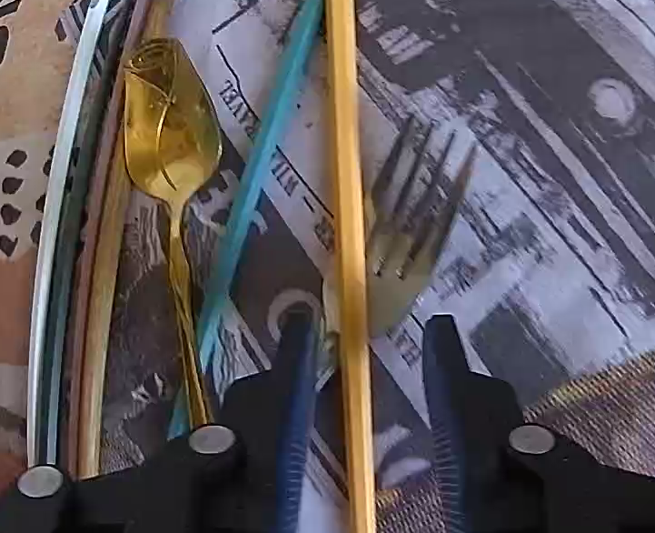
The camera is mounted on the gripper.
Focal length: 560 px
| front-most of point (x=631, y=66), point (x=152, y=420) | point (x=631, y=66) |
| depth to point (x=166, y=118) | 147 mm |
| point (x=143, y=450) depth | 154 mm |
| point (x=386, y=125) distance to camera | 148 mm |
